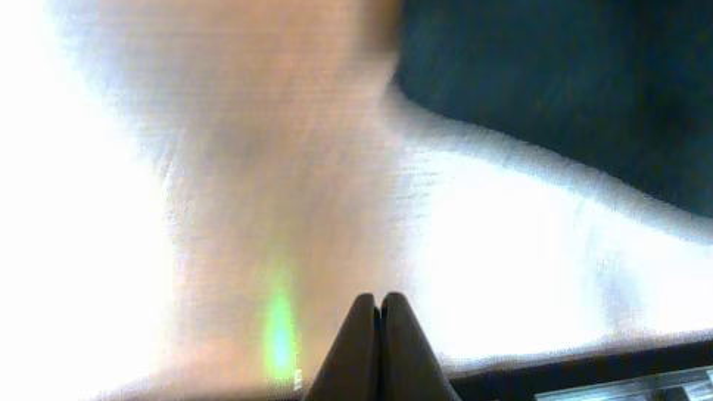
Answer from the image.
**Question:** Give the fingertip-relative position of the black fabric near (628,16), gripper frame. Roughly is fine. Answer in a sentence.
**Answer:** I can touch the black fabric near (628,16) with my fingertips by moving 2 in to the right, 2 in up and 1 in forward.

